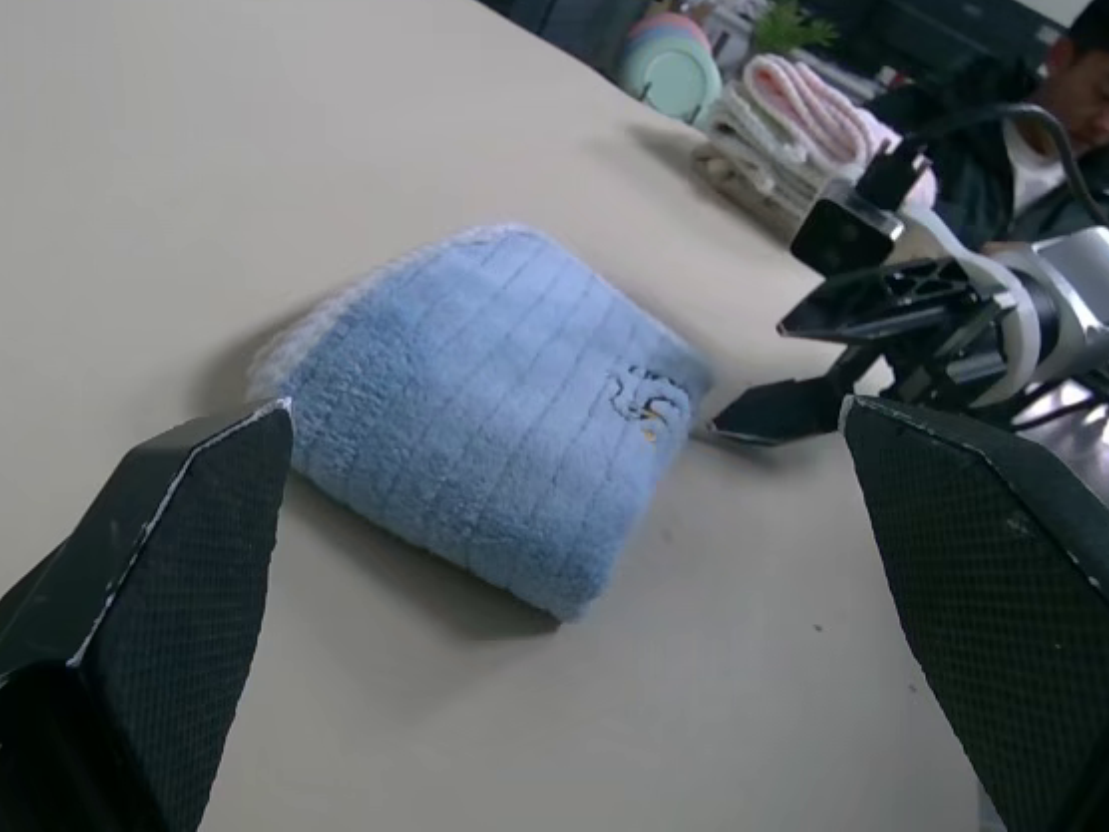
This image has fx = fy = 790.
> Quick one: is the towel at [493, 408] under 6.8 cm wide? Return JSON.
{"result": false}
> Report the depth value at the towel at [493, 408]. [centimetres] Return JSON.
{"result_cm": 23.6}
